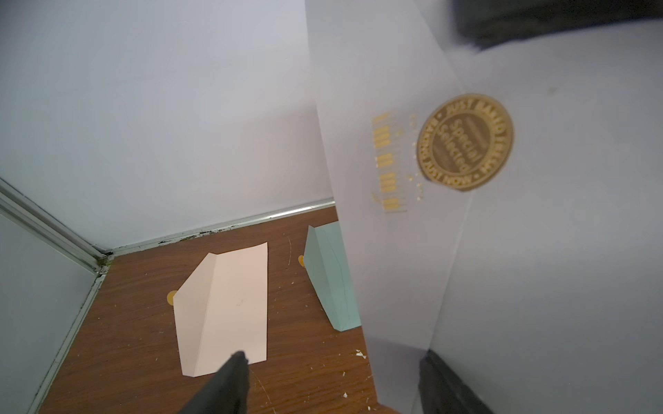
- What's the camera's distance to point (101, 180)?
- Around 0.431 meters
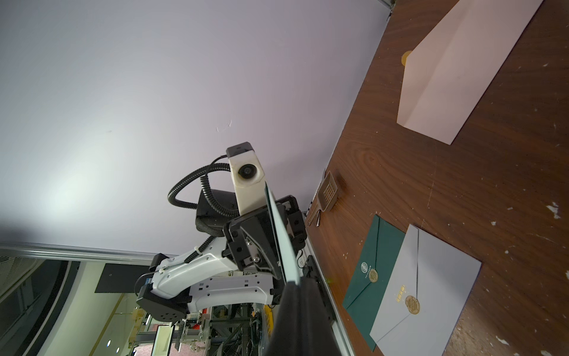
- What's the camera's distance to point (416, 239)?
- Around 0.362 meters
